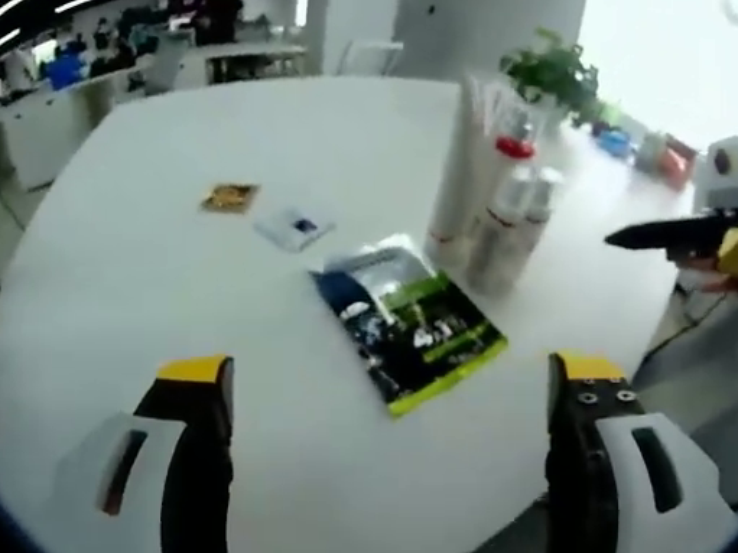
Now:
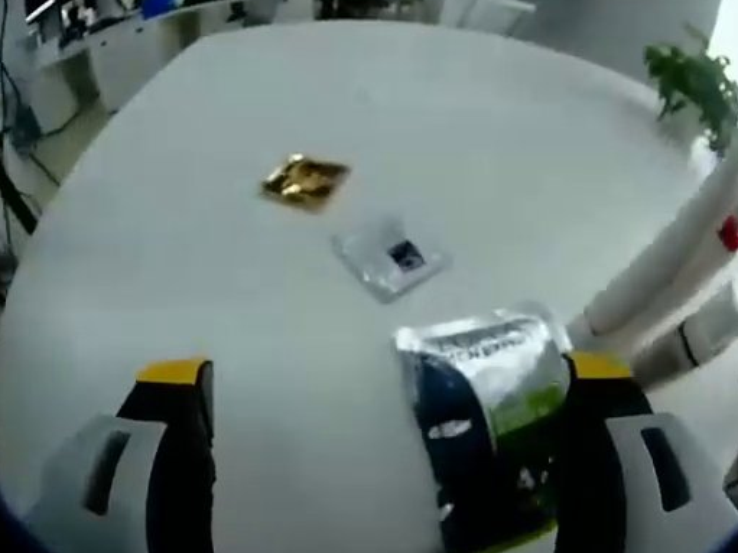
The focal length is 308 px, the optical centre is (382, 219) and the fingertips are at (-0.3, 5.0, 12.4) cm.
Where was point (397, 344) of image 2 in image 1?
[307, 272]
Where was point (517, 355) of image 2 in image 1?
[390, 265]
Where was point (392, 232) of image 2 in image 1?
[293, 214]
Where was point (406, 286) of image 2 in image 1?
[308, 241]
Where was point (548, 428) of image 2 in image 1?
[423, 304]
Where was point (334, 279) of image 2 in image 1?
[260, 246]
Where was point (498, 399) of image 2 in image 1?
[383, 290]
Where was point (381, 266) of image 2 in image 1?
[289, 233]
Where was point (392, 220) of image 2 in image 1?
[292, 208]
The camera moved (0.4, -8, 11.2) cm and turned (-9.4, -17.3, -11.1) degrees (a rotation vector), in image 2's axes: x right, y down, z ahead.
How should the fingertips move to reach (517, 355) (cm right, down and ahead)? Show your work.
Match in image 1: (390, 265)
Lens distortion: too large to triangulate
Depth ≈ 16.9 cm
Right of the camera ≈ 8.6 cm
Down from the camera ≈ 8.7 cm
From the fingertips = (right, down, depth) - fingertips = (8.6, 8.7, 16.9) - (-0.3, 5.0, 12.4) = (8.9, 3.7, 4.5) cm
Between the fingers? no
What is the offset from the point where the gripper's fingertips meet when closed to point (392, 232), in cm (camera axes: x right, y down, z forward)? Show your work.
Match in image 1: (293, 214)
Lens distortion: small
With the camera's turn undone = (293, 214) rotated by (9.4, 17.3, 11.1) degrees = (395, 156)
Parallax in y = 156 - 232 = -76 px
Pixels from centre = 156 - 219 = -63 px
Depth = (focal length * move down - pixels from centre * move ahead) / parallax = (308 * (-8) - (-63) * 11.2) / (-76) = (-2464 - (-705.6)) / (-76) = -1758.4 / (-76) = 23.1 cm
Right of the camera = (x - centre x) * depth / focal length = (392 - 382) * 23.1 / 308 = 0.8 cm
Down from the camera = (y - centre y) * depth / focal length = (232 - 219) * 23.1 / 308 = 1.0 cm
From the fingertips = (right, down, depth) - fingertips = (0.8, 1.0, 23.1) - (-0.3, 5.0, 12.4) = (1.1, -4.0, 10.7) cm
Between the fingers? no
